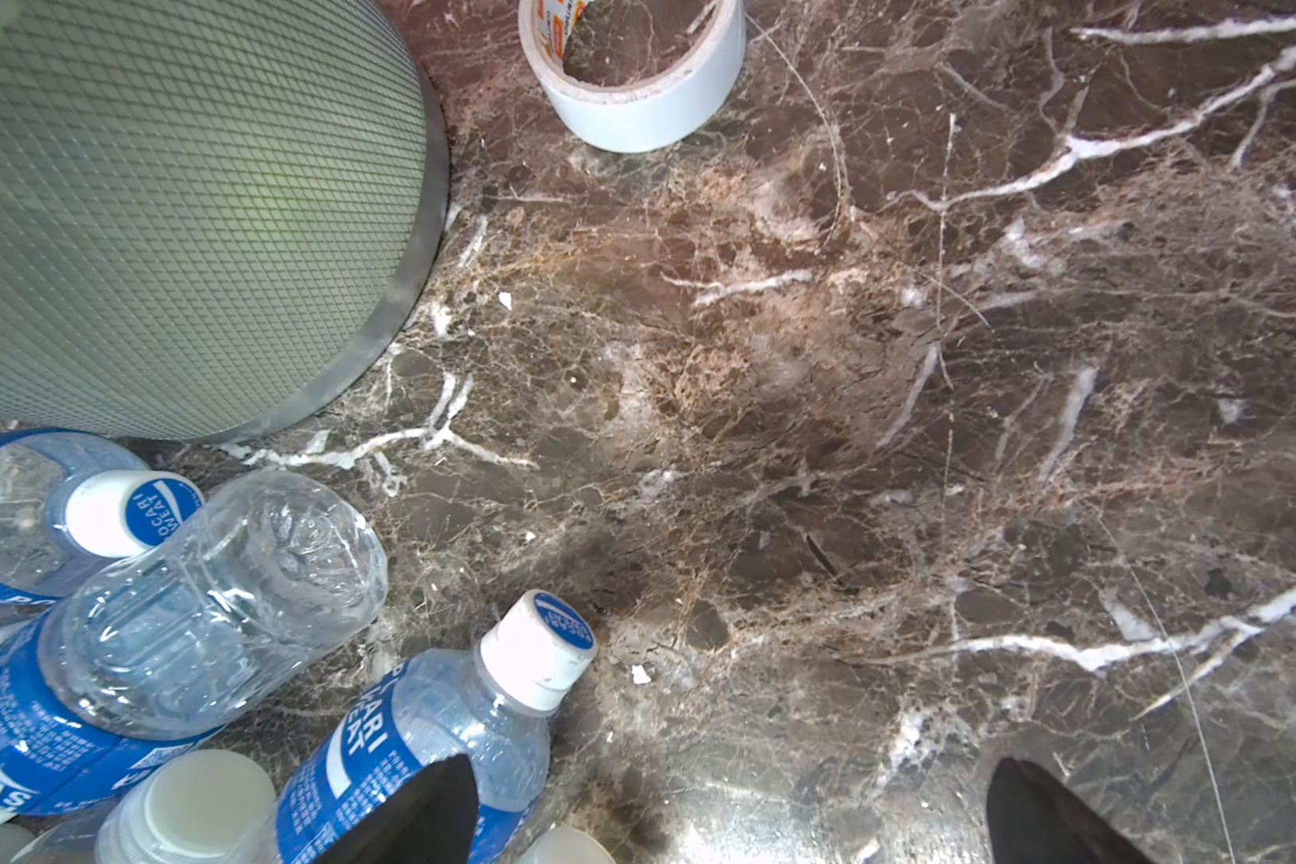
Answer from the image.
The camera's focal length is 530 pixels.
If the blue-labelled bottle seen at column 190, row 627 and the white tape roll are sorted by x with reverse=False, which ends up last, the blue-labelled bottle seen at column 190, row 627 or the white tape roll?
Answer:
the white tape roll
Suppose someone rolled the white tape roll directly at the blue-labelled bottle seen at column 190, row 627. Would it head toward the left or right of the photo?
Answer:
left
